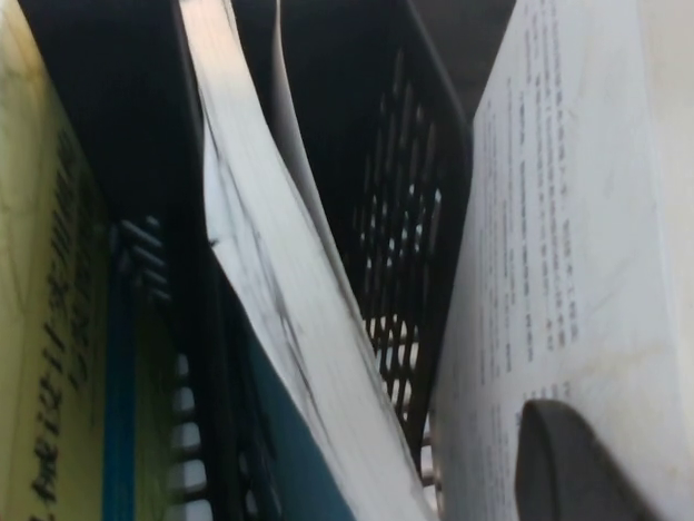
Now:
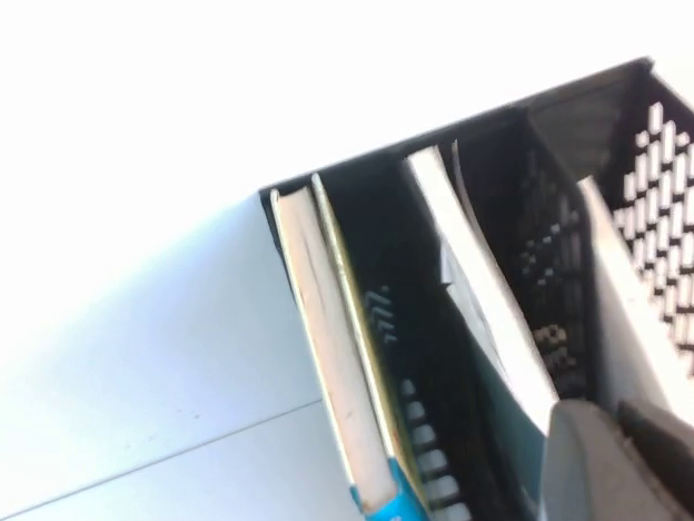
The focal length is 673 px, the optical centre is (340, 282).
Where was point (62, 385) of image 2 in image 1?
out of view
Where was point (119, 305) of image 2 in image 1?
out of view
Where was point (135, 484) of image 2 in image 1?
out of view
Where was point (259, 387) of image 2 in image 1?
out of view
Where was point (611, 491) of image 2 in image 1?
on the gripper
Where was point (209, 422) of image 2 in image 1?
out of view
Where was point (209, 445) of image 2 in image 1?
out of view
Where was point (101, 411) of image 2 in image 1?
out of view
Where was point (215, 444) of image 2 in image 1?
out of view
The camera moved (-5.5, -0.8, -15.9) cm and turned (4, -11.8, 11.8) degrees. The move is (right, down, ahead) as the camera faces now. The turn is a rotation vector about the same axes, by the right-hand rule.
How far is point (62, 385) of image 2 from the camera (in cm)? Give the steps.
In image 1: out of view, so can't triangulate
Estimated depth ≈ 54.6 cm
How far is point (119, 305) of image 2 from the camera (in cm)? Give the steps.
In image 1: out of view, so can't triangulate
Estimated depth ≈ 49.5 cm
